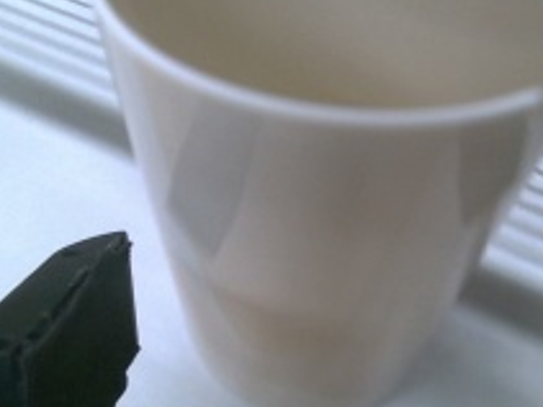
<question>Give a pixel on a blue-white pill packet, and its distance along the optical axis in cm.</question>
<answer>I don't see a blue-white pill packet.</answer>
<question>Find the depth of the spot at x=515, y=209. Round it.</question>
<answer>~19cm.</answer>
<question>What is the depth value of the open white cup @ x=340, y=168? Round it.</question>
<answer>~6cm.</answer>
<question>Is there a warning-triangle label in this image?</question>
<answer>No.</answer>
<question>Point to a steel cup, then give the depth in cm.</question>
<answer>I don't see a steel cup.</answer>
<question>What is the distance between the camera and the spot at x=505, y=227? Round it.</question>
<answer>~18cm.</answer>
